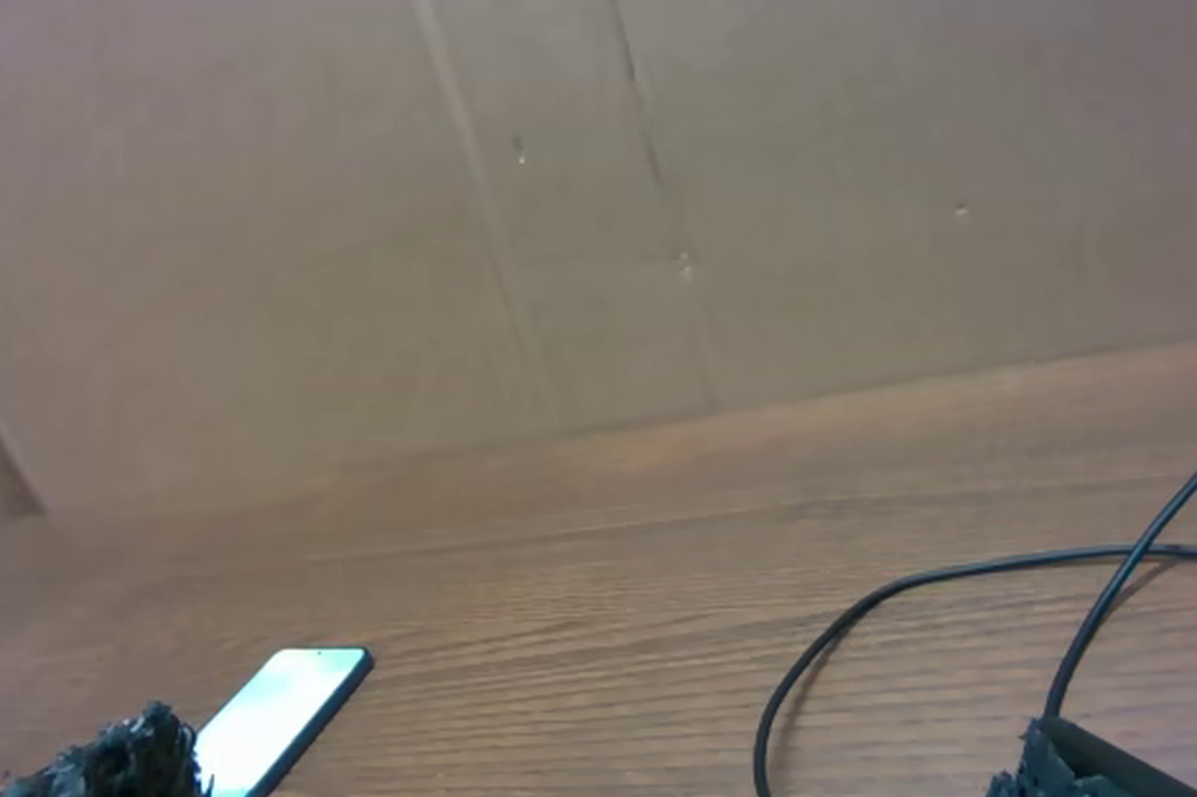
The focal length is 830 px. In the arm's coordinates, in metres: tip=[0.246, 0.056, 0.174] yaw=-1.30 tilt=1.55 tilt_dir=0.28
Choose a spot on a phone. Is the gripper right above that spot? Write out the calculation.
Phone: pixel (255, 737)
Where the gripper would land: below the picture
Offset right in the picture ≈ -0.254 m
Offset up in the picture ≈ 0.250 m
Picture right, in the arm's axes = (cos(yaw), sin(yaw)) = (cos(-1.30), sin(-1.30)) = (0.267, -0.964)
Picture up, in the arm's axes = (-sin(yaw), cos(yaw)) = (0.964, 0.267)
Move = offset right * picture right + offset up * picture up = -0.254 * (0.267, -0.964) + 0.250 * (0.964, 0.267) = (0.173, 0.312) m
Target = tip + move = (0.246, 0.056) + (0.173, 0.312) = (0.419, 0.368) m
Distance to move = sqrt(0.173^2 + 0.312^2) = 0.357 m
Lined up (within 0.02 m)? 0.357 >= 0.02, so no
